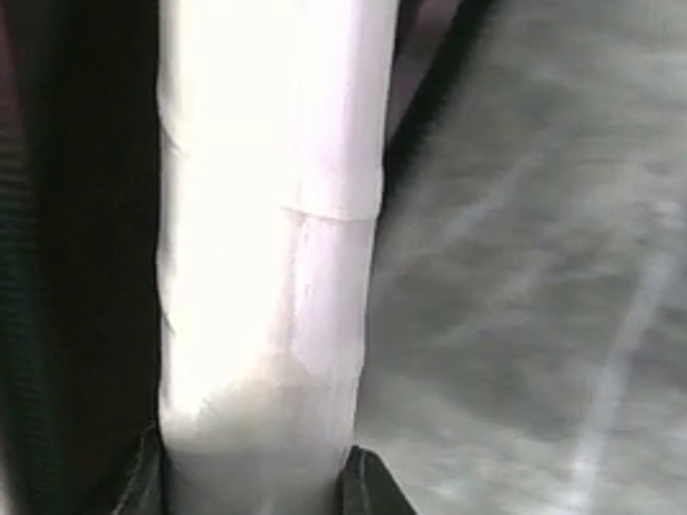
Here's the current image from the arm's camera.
Prompt: More than 0.084 m between the camera and the surface at (47, 301)? True or false?
Response: true

Prompt: Find the distance between the surface at (201, 416) and the camera. Measure in m. Tell me briefly.
Response: About 0.122 m.

Prompt: I wonder if the surface at (47, 11) is further away from the camera than the surface at (557, 8). True or false?
Response: false

Prompt: How far away does the surface at (21, 119) sit from the point where this was shot in m? Tell me briefly.
Response: Roughly 0.104 m from the viewpoint.

Prompt: Which is the more distant of the surface at (314, 272) and the surface at (513, 372)? Answer in a sentence.
Response: The surface at (513, 372) is farther.

Prompt: Determine the distance from the surface at (513, 372) to the surface at (314, 272). Measure in m. Tell me briefly.
Response: Somewhere around 0.082 m.

